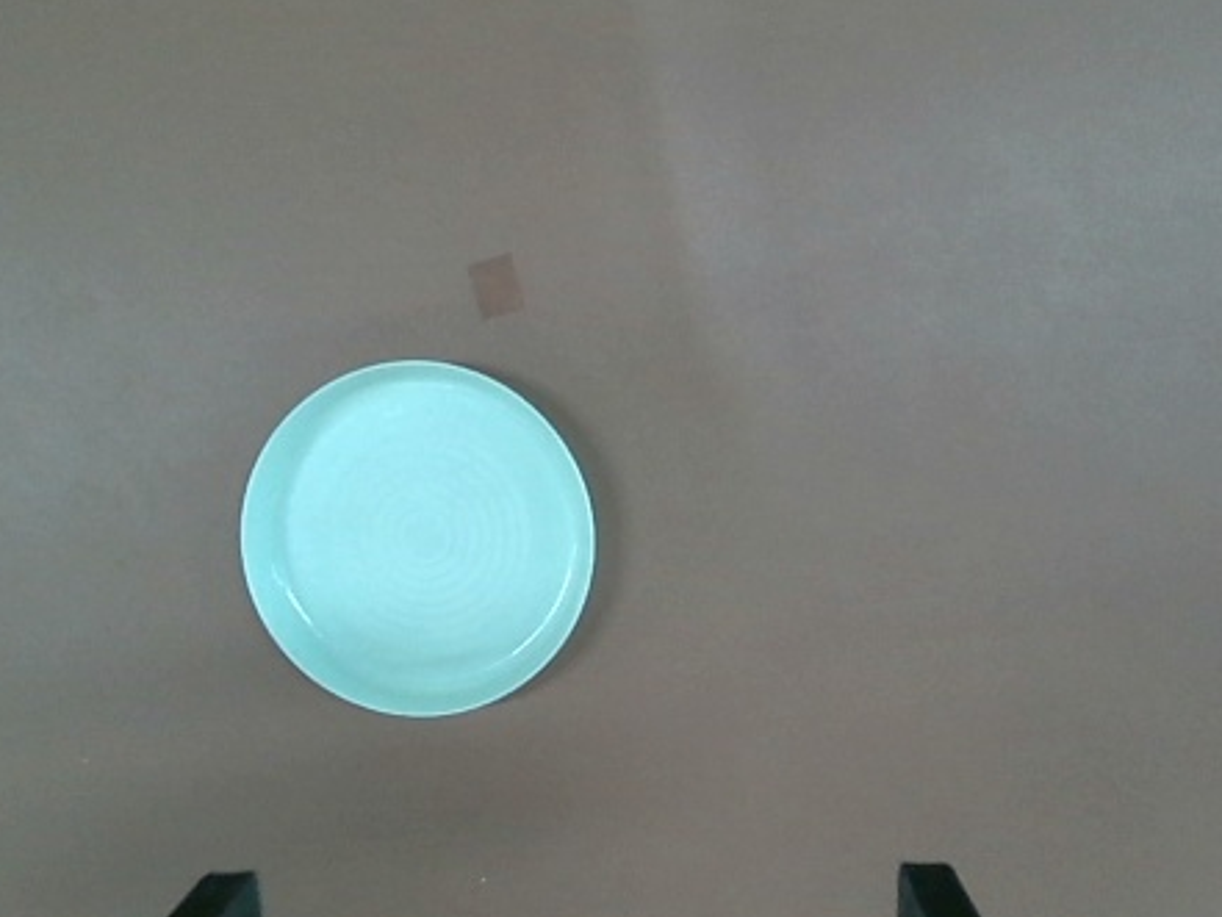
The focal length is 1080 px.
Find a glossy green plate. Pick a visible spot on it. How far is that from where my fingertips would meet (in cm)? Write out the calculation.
Where the fingertips would meet: at (586, 889), depth ≈ 16.4 cm
Glossy green plate: at (414, 524), depth ≈ 56.7 cm
Forward = object depth − fingertip depth = 56.7 − 16.4 = 40.3 cm
Right of the fingertips ≈ -11.6 cm
Down from the fingertips ≈ -4.0 cm
Distance = √(forward² + right² + down²) = √(40.3² + (-11.6)² + (-4.0)²) = 42.1 cm
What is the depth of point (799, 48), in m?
0.54
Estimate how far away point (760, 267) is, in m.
0.55
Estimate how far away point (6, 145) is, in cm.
56.4
